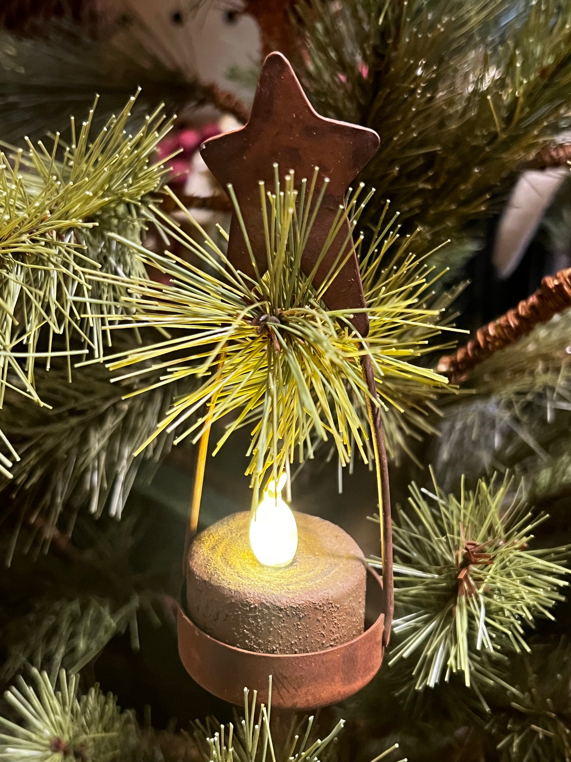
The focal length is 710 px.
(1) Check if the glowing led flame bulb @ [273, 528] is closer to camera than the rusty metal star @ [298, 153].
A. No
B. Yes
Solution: A.
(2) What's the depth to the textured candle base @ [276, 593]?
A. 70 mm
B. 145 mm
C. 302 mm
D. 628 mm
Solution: B.
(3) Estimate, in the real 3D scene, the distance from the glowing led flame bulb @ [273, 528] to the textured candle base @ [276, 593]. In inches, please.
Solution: 0.6 in
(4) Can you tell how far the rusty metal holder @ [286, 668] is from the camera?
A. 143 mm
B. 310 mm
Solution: A.
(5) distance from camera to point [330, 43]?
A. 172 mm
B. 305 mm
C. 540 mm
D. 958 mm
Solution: A.
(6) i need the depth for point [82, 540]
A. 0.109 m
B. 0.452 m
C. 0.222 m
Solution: C.
